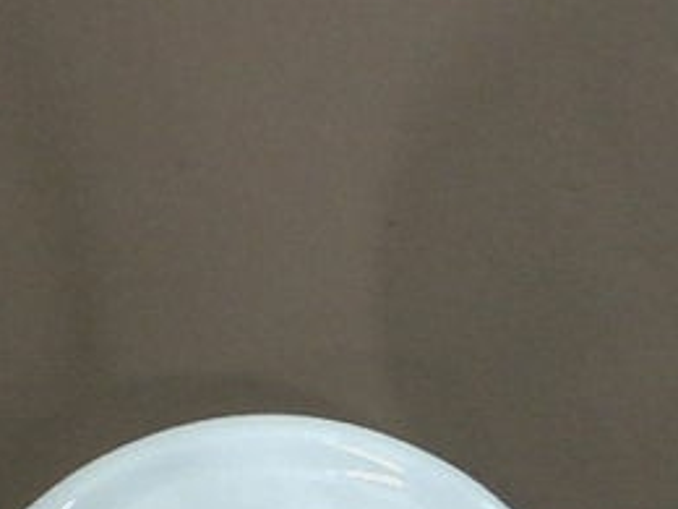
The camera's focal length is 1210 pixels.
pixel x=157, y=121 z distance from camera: 194 mm.
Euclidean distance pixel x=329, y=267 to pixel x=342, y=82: 30 mm.
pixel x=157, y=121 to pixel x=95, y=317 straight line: 33 mm.
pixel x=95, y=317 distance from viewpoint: 193 mm.
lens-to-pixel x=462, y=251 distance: 201 mm.
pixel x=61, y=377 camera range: 192 mm.
